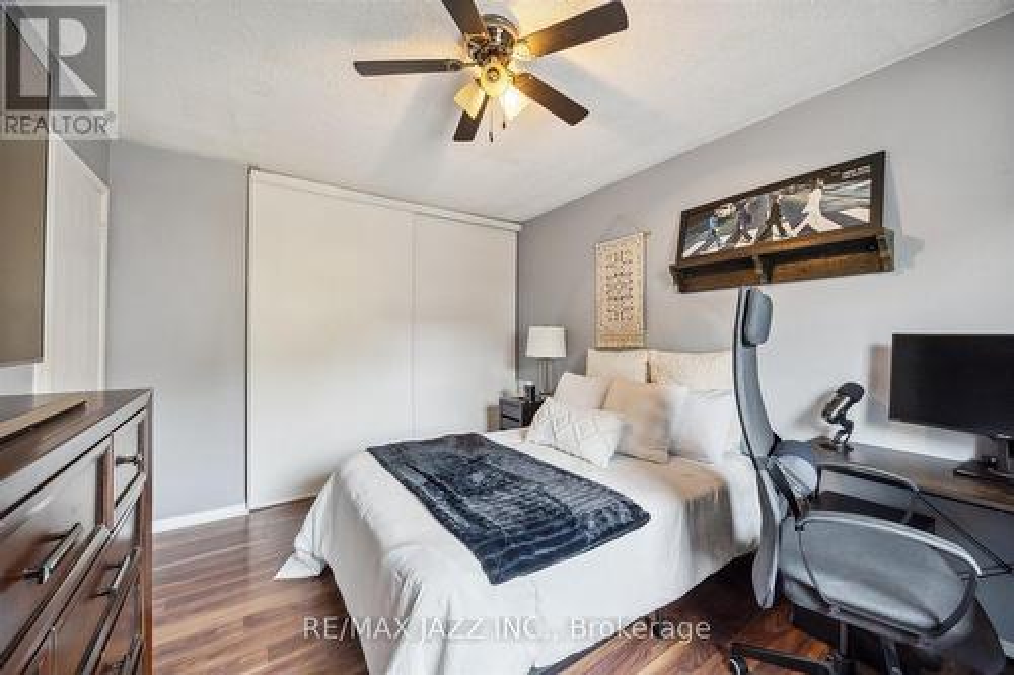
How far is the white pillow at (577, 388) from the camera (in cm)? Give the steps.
Opposite edges: (555, 387), (605, 394)
Physical span ~ 34.8 cm
Span in the image = sqrt((605 - 555)**2 + (394 - 387)**2) = 50 px
Focal length ~ 410 px
Distance = focal length * physical span / span in the image = 410 * 34.8 / 50 = 285.4 cm
